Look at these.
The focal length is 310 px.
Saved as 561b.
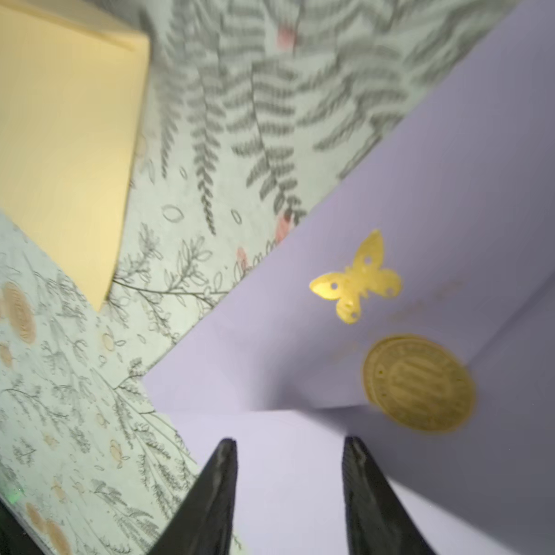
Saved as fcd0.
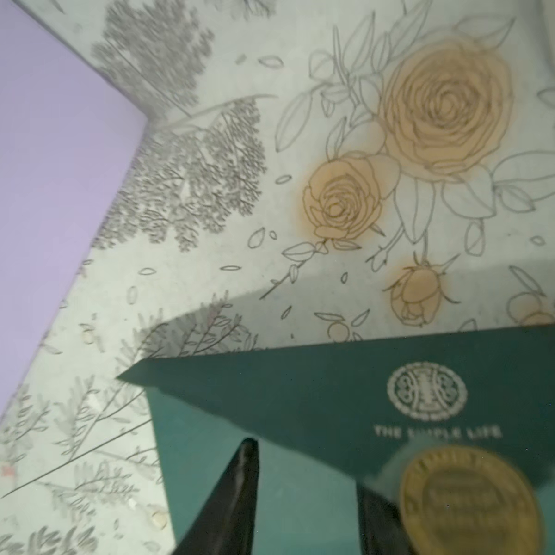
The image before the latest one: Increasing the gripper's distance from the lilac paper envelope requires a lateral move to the left.
